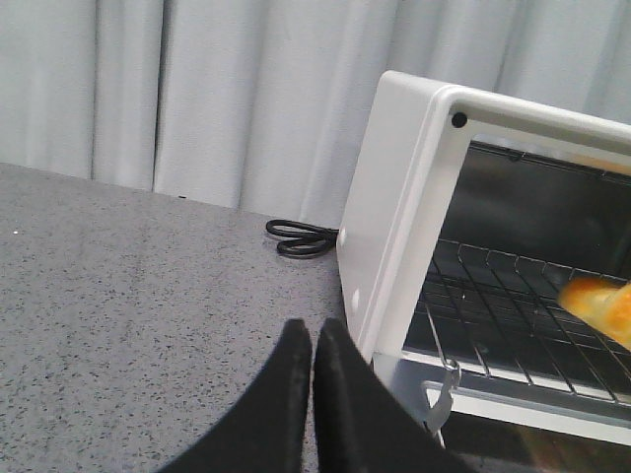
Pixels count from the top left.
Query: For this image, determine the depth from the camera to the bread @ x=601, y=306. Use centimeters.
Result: 30.9 cm
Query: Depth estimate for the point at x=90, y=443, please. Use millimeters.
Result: 246 mm
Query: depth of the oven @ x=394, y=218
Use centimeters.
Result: 27.7 cm
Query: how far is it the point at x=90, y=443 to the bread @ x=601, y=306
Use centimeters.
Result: 30.6 cm
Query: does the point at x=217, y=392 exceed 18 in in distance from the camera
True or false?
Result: False
